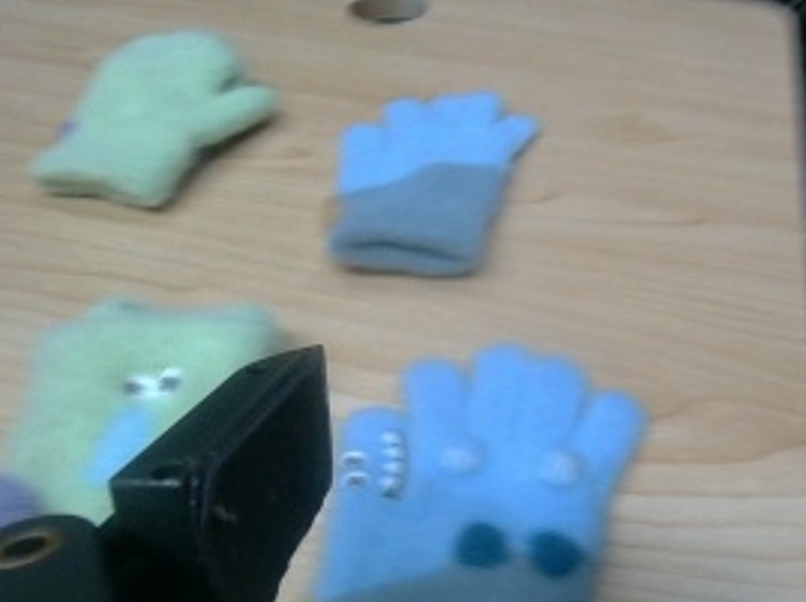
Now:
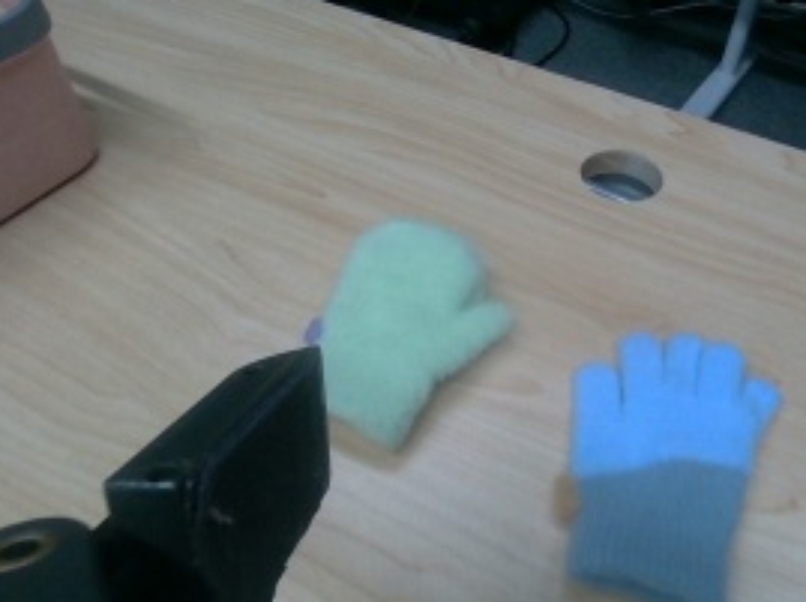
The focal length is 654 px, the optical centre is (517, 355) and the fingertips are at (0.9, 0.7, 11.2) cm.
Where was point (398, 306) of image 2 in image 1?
[152, 92]
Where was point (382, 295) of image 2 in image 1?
[135, 88]
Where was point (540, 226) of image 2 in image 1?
[310, 47]
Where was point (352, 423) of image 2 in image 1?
[103, 181]
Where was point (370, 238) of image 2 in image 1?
[123, 49]
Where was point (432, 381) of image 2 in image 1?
[192, 146]
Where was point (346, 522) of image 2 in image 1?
[108, 268]
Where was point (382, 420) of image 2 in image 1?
[135, 174]
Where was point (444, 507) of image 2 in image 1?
[215, 243]
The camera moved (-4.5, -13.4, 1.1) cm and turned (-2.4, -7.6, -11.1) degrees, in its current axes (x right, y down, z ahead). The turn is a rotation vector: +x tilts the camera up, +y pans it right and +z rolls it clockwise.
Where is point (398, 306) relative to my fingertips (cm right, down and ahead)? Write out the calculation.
Same point in image 1: (152, 92)
Lens distortion: small
Without the rotation = (152, 92) rotated by (2.4, 7.6, 11.1) degrees = (309, 21)
Parallax in y = 21 - 306 = -285 px
Pixels from centre = 21 - 355 = -334 px
Depth = (focal length * move down - pixels from centre * move ahead) / parallax = (654 * (-13.4) - (-334) * 1.1) / (-285) = (-8763.6 - (-367.4)) / (-285) = -8396.2 / (-285) = 29.5 cm
Right of the camera = (x - centre x) * depth / focal length = (398 - 517) * 29.5 / 654 = -5.4 cm
Down from the camera = (y - centre y) * depth / focal length = (306 - 355) * 29.5 / 654 = -2.2 cm
From the fingertips = (right, down, depth) - fingertips = (-5.4, -2.2, 29.5) - (0.9, 0.7, 11.2) = (-6.3, -2.9, 18.3) cm
Between the fingers? no
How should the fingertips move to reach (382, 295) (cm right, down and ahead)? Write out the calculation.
Same point in image 1: (135, 88)
Lens distortion: small
Without the rotation = (135, 88) rotated by (2.4, 7.6, 11.1) degrees = (294, 15)
Parallax in y = 15 - 295 = -280 px
Pixels from centre = 15 - 355 = -340 px
Depth = (focal length * move down - pixels from centre * move ahead) / parallax = (654 * (-13.4) - (-340) * 1.1) / (-280) = (-8763.6 - (-374)) / (-280) = -8389.6 / (-280) = 30.0 cm
Right of the camera = (x - centre x) * depth / focal length = (382 - 517) * 30.0 / 654 = -6.2 cm
Down from the camera = (y - centre y) * depth / focal length = (295 - 355) * 30.0 / 654 = -2.8 cm
From the fingertips = (right, down, depth) - fingertips = (-6.2, -2.8, 30.0) - (0.9, 0.7, 11.2) = (-7.1, -3.5, 18.8) cm
Between the fingers? no
